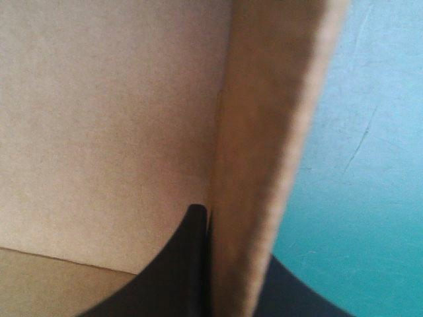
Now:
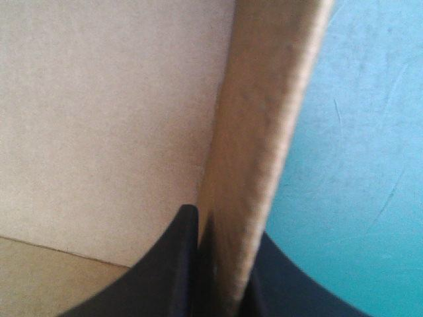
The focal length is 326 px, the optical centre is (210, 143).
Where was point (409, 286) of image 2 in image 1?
[390, 219]
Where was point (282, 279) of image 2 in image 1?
on the gripper
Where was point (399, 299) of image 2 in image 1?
[381, 231]
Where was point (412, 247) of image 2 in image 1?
[390, 181]
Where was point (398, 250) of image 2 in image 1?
[377, 184]
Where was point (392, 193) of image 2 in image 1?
[368, 130]
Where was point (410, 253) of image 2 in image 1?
[389, 187]
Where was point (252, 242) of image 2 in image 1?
moved
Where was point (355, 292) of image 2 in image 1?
[340, 227]
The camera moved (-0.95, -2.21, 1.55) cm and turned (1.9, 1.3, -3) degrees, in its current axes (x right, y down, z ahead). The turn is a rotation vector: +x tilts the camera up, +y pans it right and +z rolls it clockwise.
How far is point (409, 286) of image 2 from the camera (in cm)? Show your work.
Match in image 1: (390, 219)
Lens distortion: small
Corrected for the turn = (390, 219) rotated by (-1.9, -1.3, 3) degrees = (378, 239)
Disparity in y = 239 - 286 = -47 px
Pixels from centre = 239 - 143 = 96 px
Depth = (focal length * move down - pixels from centre * move ahead) / disparity = (326 * (-2.21) - 96 * 1.55) / (-47) = (-720.46 - 148.8) / (-47) = -869.26 / (-47) = 18.5 cm
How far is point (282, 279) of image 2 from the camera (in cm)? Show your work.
Match in image 1: it moves with the camera, so can't triangulate
Estimated depth: about 7.4 cm
